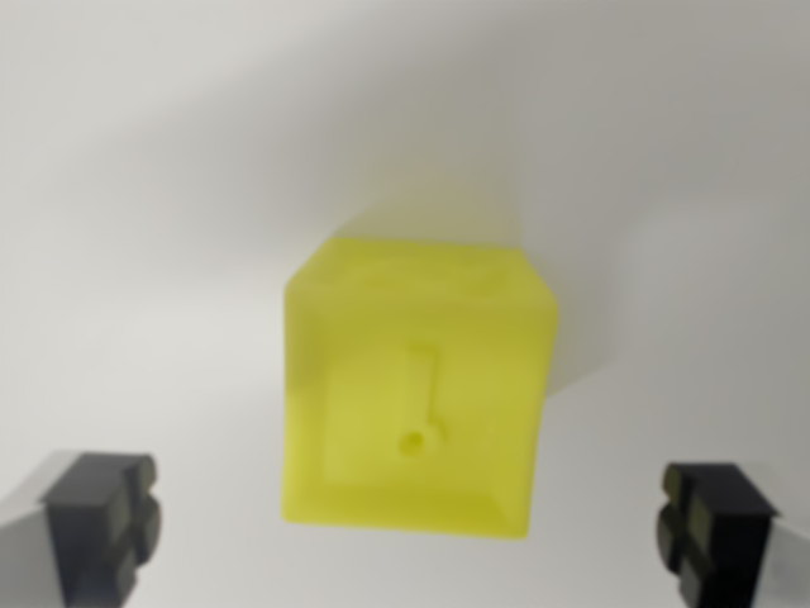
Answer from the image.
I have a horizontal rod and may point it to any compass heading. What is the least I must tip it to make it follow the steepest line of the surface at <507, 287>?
about 88°

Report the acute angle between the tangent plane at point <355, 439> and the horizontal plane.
about 6°

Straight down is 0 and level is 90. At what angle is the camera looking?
about 16°

